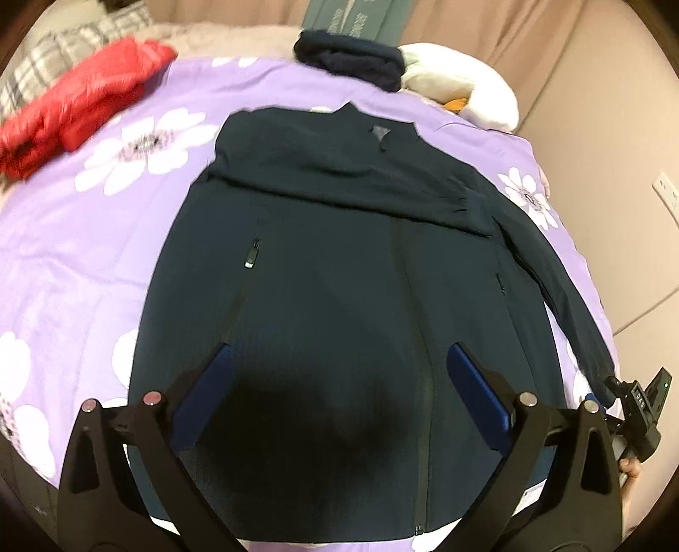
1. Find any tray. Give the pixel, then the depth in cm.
Not in view.
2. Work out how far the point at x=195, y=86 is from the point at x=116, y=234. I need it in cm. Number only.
47.8
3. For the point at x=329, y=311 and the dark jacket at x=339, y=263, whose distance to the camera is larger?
dark jacket at x=339, y=263
